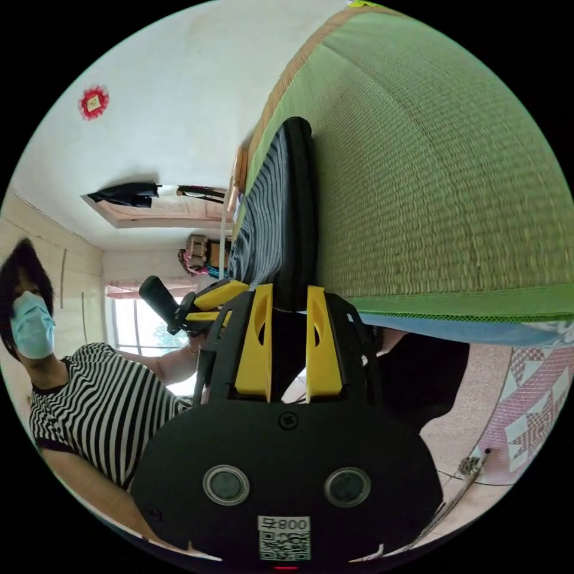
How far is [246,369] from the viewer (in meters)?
0.066

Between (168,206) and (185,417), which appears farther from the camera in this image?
(168,206)

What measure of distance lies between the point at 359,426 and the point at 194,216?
9.495ft

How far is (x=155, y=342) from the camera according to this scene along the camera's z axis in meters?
3.232

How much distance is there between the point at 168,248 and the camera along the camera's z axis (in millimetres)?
3109

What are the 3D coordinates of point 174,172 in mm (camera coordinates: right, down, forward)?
(-1044, -1082, 1072)

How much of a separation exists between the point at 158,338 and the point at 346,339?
183.46 inches

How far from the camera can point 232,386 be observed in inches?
2.41

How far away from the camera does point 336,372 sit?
0.219 feet

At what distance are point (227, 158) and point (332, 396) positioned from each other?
5.238ft

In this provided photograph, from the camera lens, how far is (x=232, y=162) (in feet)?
3.680

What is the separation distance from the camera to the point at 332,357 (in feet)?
0.239

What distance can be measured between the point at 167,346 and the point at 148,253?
221.9 centimetres

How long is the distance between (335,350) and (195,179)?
187.4 centimetres

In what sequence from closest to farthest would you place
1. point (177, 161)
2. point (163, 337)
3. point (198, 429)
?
point (198, 429) → point (177, 161) → point (163, 337)

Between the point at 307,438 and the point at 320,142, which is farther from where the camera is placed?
the point at 320,142

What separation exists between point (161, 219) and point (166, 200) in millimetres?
732

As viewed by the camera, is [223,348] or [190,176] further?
[190,176]

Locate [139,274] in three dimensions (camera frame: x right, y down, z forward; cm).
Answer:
(-337.6, -41.9, 284.7)

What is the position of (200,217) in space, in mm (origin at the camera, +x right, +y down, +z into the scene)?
(-1432, -1179, 2290)

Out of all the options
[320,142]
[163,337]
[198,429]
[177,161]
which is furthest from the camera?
[163,337]

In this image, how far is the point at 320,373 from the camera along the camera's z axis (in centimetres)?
6.6

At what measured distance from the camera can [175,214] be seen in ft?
6.728
